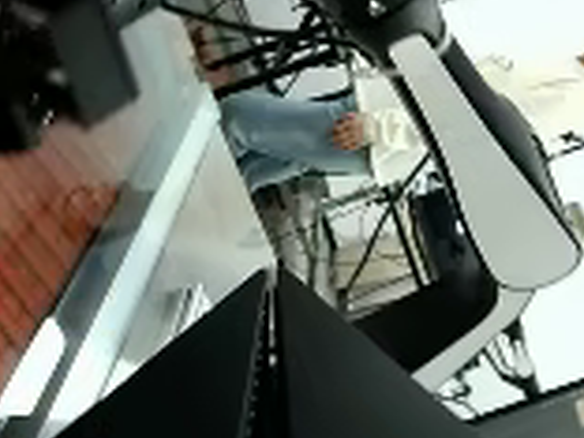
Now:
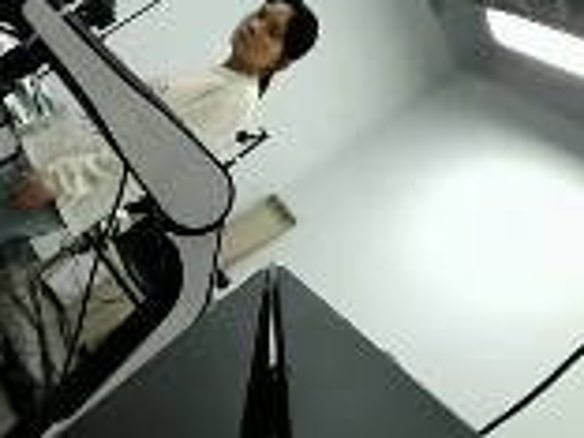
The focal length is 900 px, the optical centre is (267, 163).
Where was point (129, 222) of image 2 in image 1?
[426, 187]
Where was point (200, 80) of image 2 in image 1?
[548, 69]
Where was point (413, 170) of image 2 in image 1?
out of view
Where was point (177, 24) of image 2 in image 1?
[530, 4]
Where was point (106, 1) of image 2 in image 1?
out of view
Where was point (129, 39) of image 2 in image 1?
[476, 8]
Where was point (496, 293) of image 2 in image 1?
out of view
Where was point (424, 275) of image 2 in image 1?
out of view
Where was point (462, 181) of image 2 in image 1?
out of view
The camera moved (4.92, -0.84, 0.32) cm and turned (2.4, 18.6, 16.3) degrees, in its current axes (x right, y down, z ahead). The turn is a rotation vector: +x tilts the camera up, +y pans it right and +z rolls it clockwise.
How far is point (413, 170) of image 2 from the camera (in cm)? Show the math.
In image 1: out of view, so can't triangulate
Depth ~ 506.6 cm
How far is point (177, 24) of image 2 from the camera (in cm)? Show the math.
In image 1: (530, 4)
Lens distortion: small
Without the rotation = (530, 4) rotated by (-2.4, -18.6, -16.3) degrees = (186, 23)
Disparity in x = 186 - 177 = 9 px, too small to triangulate
Depth ~ 492.3 cm
